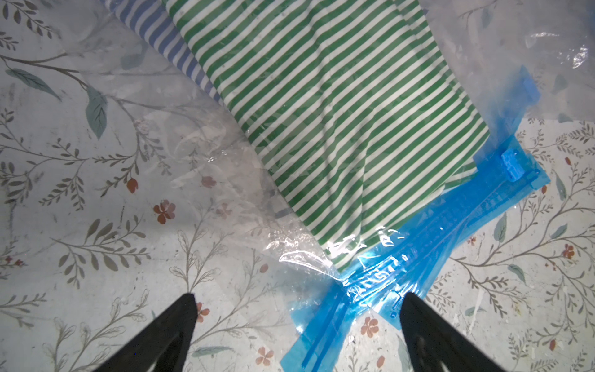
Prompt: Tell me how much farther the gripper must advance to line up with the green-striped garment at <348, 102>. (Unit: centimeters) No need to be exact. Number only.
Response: 12

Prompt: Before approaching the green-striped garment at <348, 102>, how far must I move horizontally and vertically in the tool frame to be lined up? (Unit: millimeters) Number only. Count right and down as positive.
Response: [42, -67]

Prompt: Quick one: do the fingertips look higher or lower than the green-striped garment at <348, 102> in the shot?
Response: lower

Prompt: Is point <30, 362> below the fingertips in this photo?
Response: yes

